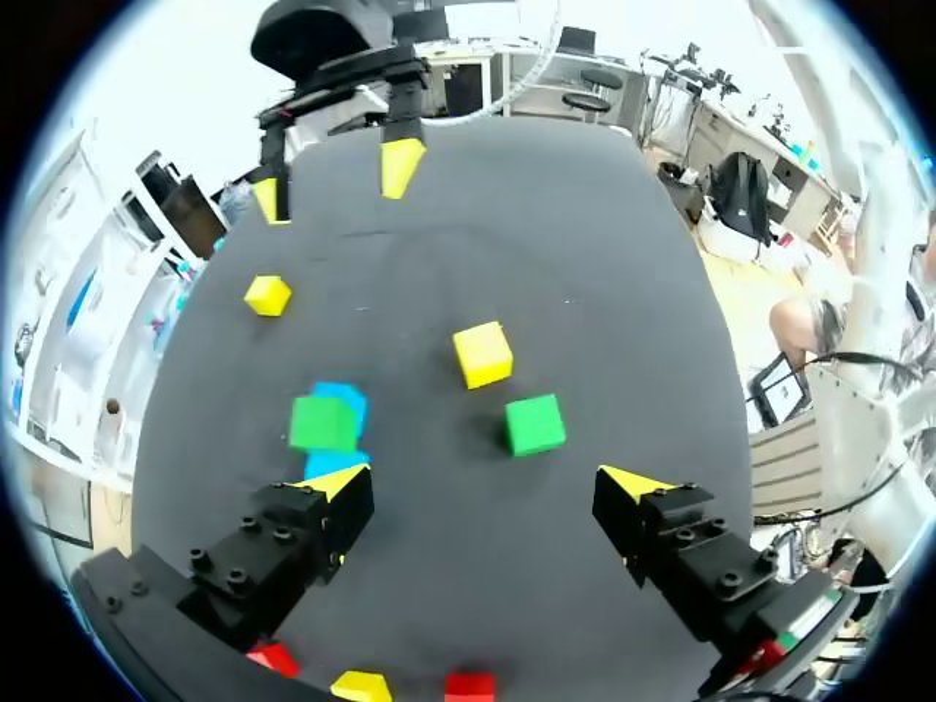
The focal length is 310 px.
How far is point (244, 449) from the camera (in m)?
0.199
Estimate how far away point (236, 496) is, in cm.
18.0
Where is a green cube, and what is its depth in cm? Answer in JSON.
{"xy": [534, 420], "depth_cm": 17.7}
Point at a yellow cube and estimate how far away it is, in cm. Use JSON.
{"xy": [486, 357], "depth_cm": 19.6}
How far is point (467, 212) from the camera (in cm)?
31.0
